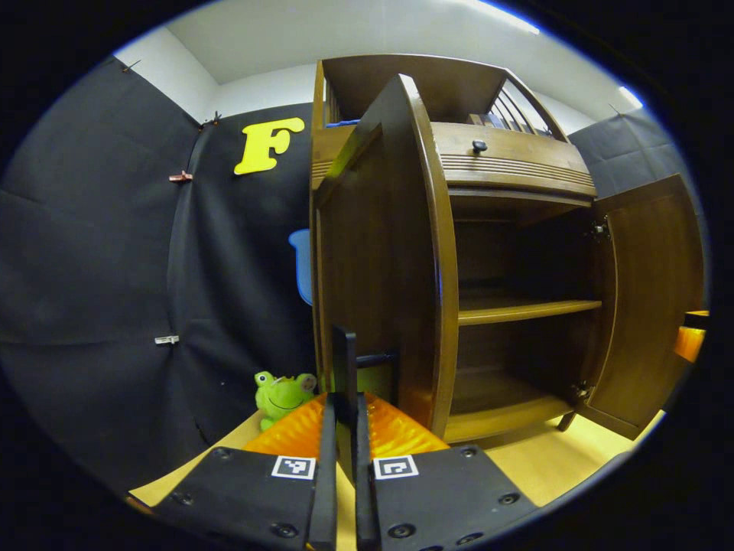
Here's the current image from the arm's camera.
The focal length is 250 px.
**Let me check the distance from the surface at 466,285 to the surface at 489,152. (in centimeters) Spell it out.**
forty-seven centimetres

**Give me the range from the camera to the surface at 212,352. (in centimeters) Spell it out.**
seventy-seven centimetres

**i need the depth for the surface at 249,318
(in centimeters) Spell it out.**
eighty-two centimetres

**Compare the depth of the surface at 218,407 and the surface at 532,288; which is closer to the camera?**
the surface at 532,288

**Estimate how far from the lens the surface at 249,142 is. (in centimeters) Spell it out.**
eighty-two centimetres

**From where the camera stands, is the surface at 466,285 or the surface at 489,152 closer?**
the surface at 489,152

